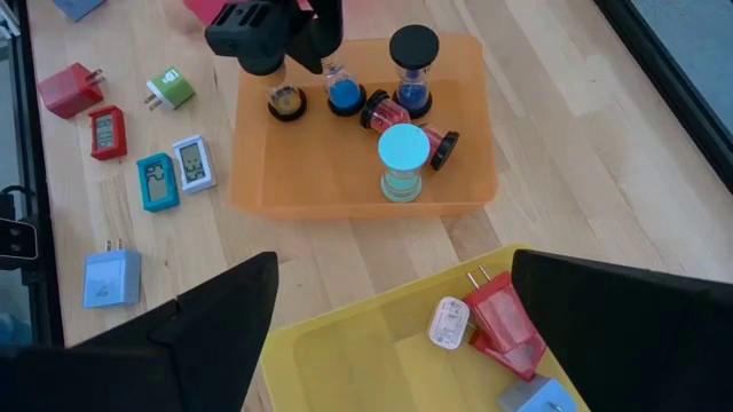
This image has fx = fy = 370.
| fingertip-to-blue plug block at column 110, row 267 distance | 391 mm |
